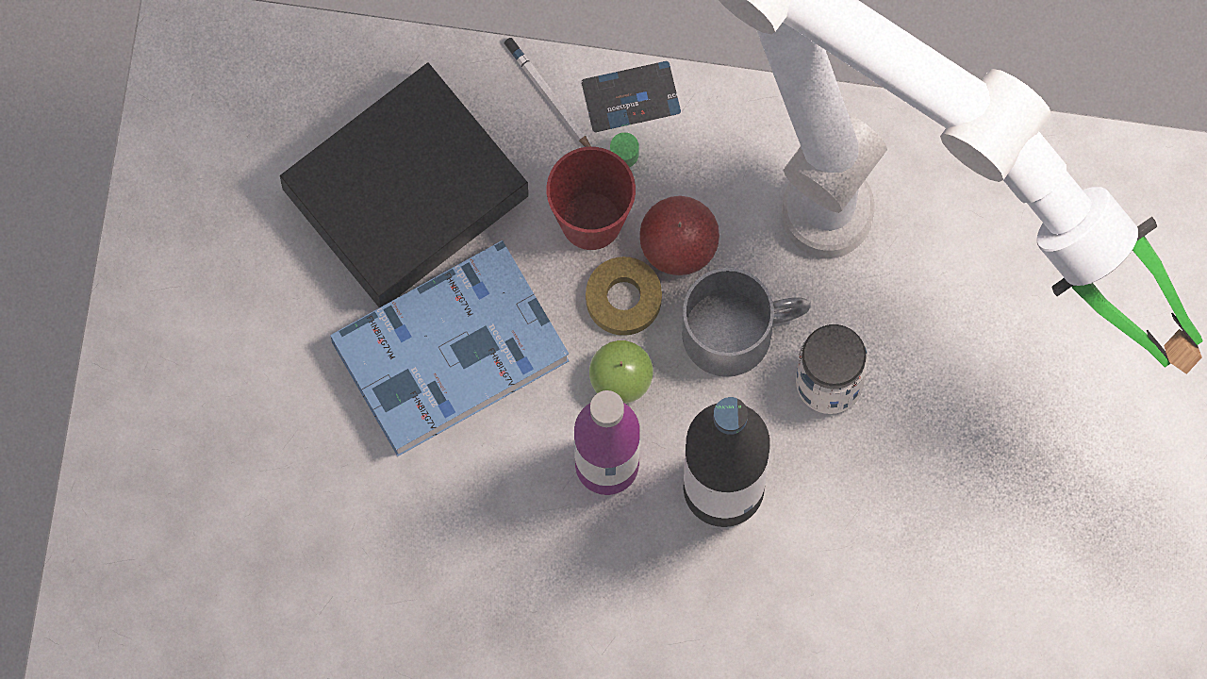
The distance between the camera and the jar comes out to 5.13 metres.
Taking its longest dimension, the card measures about 0.09 metres.
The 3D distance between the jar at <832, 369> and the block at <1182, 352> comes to 0.39 metres.
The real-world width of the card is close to 0.05 metres.
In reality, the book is 0.13 metres wide.
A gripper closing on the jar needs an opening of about 0.06 metres.
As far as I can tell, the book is 5.21 metres from the camera.
